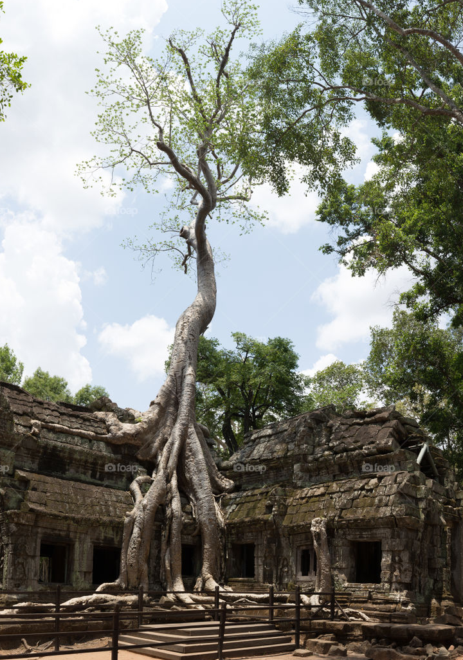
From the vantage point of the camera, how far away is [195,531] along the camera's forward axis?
16.9 meters

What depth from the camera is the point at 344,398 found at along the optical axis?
107ft

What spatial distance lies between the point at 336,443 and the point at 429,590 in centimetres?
394

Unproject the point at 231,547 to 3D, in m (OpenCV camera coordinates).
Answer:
(0.00, 5.79, 17.34)

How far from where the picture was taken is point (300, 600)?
12103 mm

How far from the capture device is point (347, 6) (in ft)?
49.9

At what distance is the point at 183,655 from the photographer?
988cm

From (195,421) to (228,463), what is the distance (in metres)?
1.63

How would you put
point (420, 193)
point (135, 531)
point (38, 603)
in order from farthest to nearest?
point (420, 193) > point (135, 531) > point (38, 603)

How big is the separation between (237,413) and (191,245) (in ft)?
30.6

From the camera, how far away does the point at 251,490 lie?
1781 centimetres

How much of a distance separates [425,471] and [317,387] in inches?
767

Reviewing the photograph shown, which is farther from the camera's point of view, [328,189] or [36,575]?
[328,189]

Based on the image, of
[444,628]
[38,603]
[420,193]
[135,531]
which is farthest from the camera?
[420,193]

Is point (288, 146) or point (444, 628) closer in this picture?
point (444, 628)

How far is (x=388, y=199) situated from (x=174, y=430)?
40.2ft

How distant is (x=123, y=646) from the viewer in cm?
1045

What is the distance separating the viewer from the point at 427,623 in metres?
12.3

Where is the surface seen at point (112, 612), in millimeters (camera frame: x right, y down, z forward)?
(-1621, 3848, 8850)

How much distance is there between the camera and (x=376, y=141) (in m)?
24.9

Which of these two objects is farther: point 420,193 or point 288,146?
point 420,193

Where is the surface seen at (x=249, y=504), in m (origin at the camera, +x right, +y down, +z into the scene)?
(0.46, 4.61, 17.11)

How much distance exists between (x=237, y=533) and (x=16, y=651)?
22.0 feet
